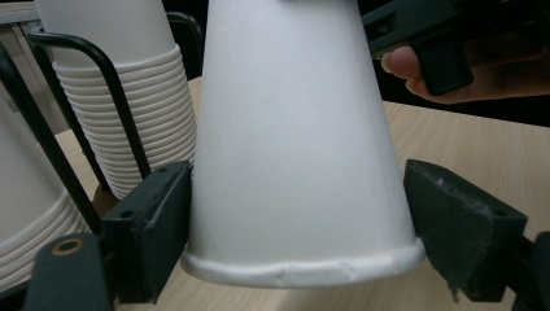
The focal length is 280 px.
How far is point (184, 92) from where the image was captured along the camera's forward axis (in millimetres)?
193

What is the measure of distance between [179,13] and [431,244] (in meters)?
0.20

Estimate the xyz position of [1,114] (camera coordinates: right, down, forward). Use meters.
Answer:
(-0.120, -0.018, 0.123)

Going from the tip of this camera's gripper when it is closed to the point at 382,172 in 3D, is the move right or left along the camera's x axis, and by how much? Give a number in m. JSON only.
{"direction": "right", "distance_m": 0.019}

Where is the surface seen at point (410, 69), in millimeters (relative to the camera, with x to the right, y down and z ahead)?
(69, -44, 142)

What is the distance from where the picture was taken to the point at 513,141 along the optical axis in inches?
10.85

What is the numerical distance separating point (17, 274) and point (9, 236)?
20mm

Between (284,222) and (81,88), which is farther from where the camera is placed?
(81,88)

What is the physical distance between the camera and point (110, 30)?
0.15 m

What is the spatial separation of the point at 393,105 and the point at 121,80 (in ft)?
1.02

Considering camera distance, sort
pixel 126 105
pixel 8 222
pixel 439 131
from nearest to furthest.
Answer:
1. pixel 8 222
2. pixel 126 105
3. pixel 439 131

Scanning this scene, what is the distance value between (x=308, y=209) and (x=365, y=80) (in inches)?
1.56

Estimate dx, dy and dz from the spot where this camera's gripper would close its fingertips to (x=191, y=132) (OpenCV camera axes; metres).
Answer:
(-0.071, -0.024, 0.093)

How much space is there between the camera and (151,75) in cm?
16.5

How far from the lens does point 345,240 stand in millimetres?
68

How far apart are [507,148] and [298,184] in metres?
0.29

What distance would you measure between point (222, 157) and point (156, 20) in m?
0.13

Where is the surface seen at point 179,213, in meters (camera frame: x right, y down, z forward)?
(-0.029, 0.017, 0.084)

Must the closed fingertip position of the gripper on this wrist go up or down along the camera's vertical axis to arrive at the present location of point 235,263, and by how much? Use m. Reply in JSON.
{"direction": "down", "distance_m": 0.020}

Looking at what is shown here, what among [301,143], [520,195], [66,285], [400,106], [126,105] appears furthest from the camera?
[400,106]

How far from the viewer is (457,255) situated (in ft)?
0.23

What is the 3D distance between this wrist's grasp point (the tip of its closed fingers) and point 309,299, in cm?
8.1

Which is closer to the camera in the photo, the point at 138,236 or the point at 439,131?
the point at 138,236

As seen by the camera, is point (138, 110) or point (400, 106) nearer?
point (138, 110)

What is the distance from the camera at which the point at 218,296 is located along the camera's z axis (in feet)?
0.51

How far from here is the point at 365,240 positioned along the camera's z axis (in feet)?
0.23

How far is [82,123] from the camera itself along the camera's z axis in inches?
7.02
